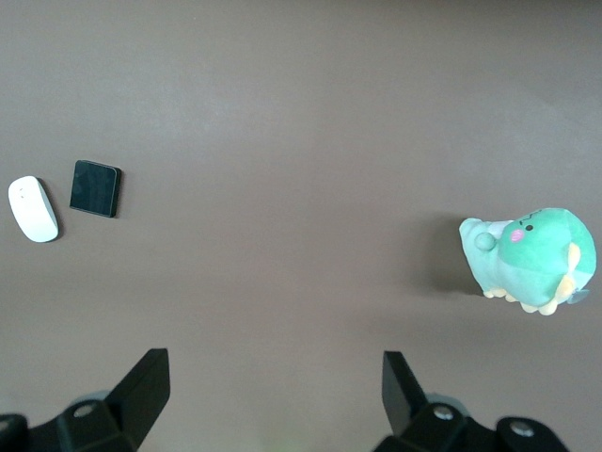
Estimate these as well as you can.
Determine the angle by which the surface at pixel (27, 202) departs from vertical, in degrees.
around 85 degrees

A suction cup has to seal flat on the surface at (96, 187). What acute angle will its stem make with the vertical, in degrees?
around 1 degree

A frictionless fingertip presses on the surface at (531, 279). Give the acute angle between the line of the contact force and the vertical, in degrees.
around 49 degrees

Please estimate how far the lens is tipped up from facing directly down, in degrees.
around 8 degrees

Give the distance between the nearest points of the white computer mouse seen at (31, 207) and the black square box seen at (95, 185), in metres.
around 0.03 metres

